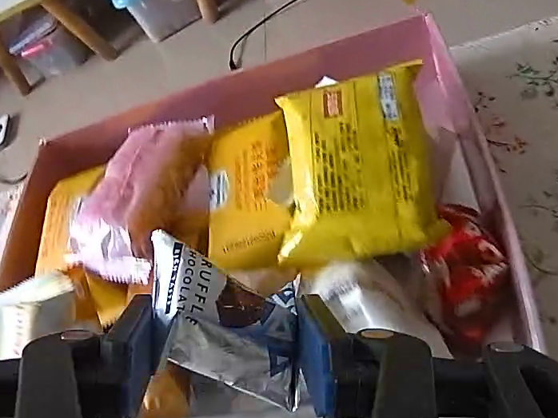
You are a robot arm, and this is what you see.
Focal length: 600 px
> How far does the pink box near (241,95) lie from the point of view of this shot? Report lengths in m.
0.333 m
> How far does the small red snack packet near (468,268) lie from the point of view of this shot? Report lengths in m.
0.206 m
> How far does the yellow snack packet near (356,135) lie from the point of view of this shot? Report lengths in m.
0.215 m
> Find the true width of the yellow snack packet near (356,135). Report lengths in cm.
5.1 cm
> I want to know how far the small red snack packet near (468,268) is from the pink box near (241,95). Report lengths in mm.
170 mm
